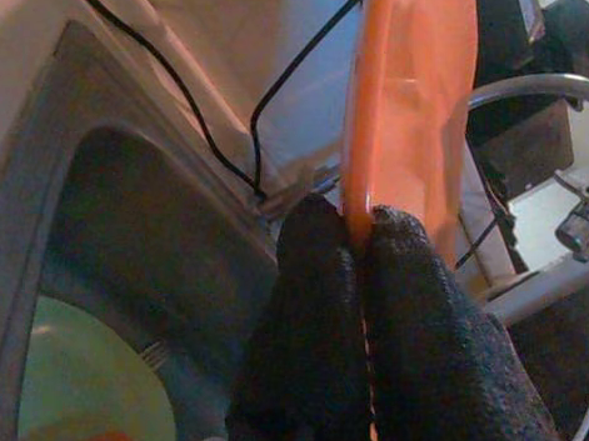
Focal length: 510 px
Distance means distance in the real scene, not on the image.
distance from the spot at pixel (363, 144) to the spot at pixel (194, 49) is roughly 42.0 centimetres
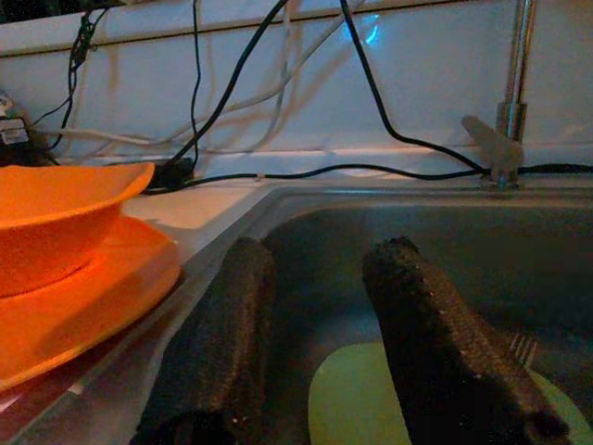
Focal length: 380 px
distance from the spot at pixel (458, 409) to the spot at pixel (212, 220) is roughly 34.6 centimetres
